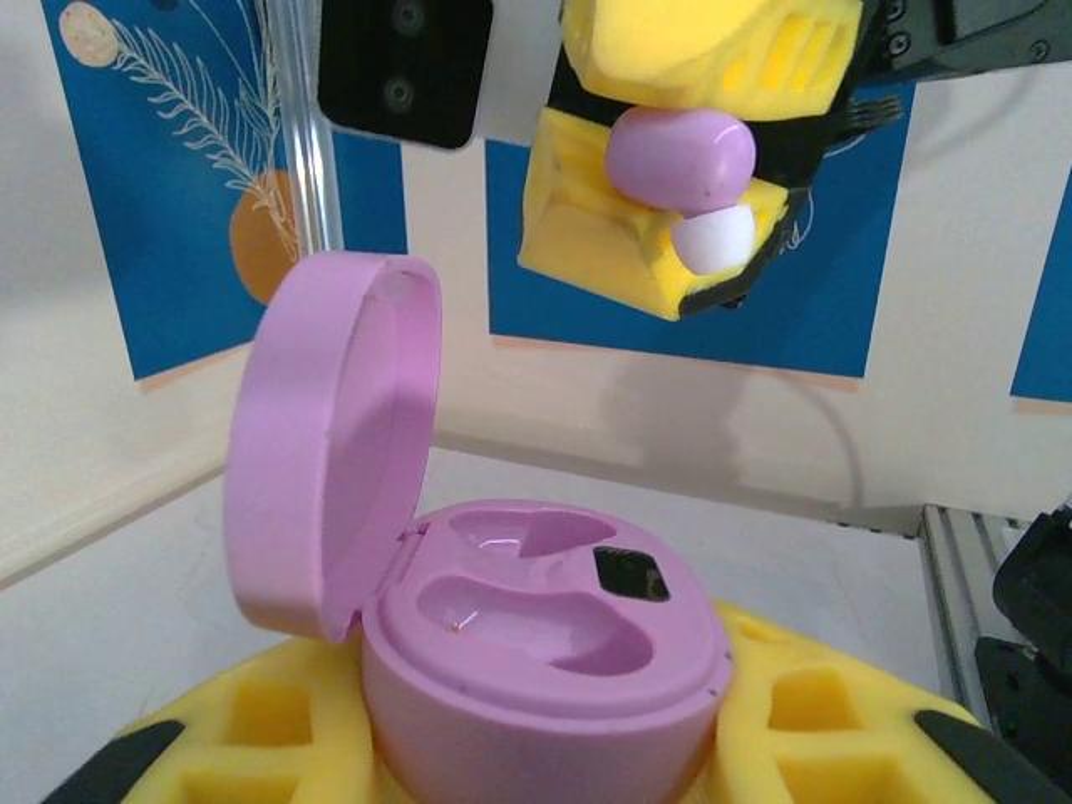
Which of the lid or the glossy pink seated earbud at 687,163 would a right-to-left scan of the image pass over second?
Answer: the lid
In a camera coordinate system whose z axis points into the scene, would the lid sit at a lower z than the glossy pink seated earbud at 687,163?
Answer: yes
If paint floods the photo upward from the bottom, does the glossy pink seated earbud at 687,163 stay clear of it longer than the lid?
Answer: yes
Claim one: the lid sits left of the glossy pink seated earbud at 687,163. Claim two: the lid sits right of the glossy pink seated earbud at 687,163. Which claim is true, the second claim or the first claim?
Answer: the first claim
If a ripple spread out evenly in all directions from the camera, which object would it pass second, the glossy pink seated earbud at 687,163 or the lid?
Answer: the glossy pink seated earbud
